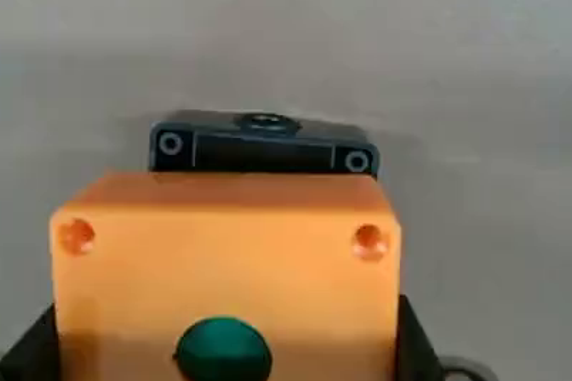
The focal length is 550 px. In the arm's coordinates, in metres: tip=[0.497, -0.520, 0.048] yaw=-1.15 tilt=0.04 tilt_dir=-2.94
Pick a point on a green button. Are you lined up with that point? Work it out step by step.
Green button: pixel (221, 357)
Going straight down, the gripper lands at: (236, 307)
Gap right in the picture ≈ -0.001 m
Gap up in the picture ≈ 0.006 m, after correcting for the viewing angle (in raw pixels, the point is below the landing spot)
Picture right, in the arm's axes = (cos(yaw), sin(yaw)) = (cos(-1.15), sin(-1.15)) = (0.408, -0.913)
Picture up, in the arm's axes = (-sin(yaw), cos(yaw)) = (0.913, 0.408)
Move = gap right * picture right + gap up * picture up = -0.001 * (0.408, -0.913) + 0.006 * (0.913, 0.408) = (0.005, 0.003) m
Goal = tip + move = (0.497, -0.520) + (0.005, 0.003) = (0.502, -0.517) m
Length of the move = sqrt(0.005^2 + 0.003^2) = 0.006 m
Lined up (within 0.02 m)? 0.006 < 0.02, so yes
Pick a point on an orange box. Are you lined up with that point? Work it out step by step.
Orange box: pixel (224, 277)
Going straight down, the gripper lands at: (236, 307)
Gap right in the picture ≈ 0.000 m
Gap up in the picture ≈ 0.024 m
Picture right, in the arm's axes = (cos(yaw), sin(yaw)) = (cos(-1.15), sin(-1.15)) = (0.408, -0.913)
Picture up, in the arm's axes = (-sin(yaw), cos(yaw)) = (0.913, 0.408)
Move = gap right * picture right + gap up * picture up = 0.000 * (0.408, -0.913) + 0.024 * (0.913, 0.408) = (0.022, 0.010) m
Goal = tip + move = (0.497, -0.520) + (0.022, 0.010) = (0.519, -0.510) m
Length of the move = sqrt(0.022^2 + 0.010^2) = 0.024 m
Lined up (within 0.02 m)? 0.024 >= 0.02, so no
